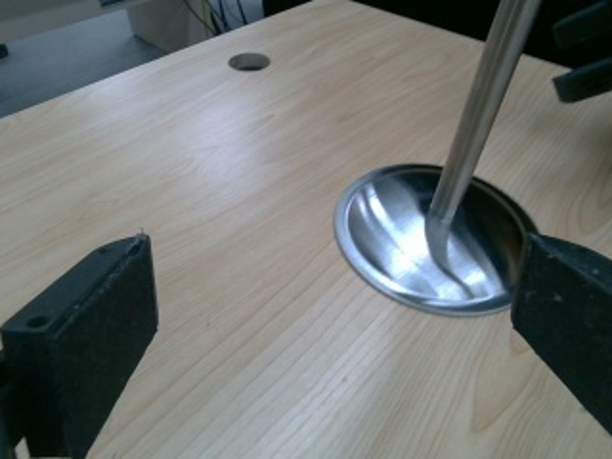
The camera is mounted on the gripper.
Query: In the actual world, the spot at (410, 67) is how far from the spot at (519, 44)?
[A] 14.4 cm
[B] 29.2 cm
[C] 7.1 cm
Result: B
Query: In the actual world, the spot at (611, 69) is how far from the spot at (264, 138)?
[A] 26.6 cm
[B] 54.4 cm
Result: A
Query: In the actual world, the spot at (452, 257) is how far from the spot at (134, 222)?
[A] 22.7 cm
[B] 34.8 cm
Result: A
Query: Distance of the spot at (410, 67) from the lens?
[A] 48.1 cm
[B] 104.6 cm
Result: A
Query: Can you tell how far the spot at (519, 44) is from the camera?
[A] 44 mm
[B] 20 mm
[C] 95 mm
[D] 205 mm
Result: D
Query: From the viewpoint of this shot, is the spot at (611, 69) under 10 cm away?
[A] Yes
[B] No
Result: B
